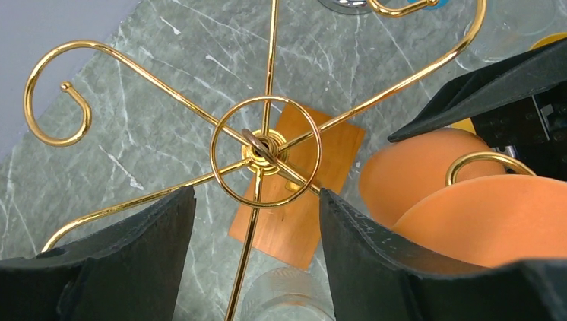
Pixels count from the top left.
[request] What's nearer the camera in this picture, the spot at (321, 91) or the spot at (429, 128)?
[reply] I'd say the spot at (429, 128).
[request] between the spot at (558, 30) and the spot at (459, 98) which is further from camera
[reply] My answer is the spot at (558, 30).
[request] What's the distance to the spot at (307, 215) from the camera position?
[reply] Maybe 465mm.
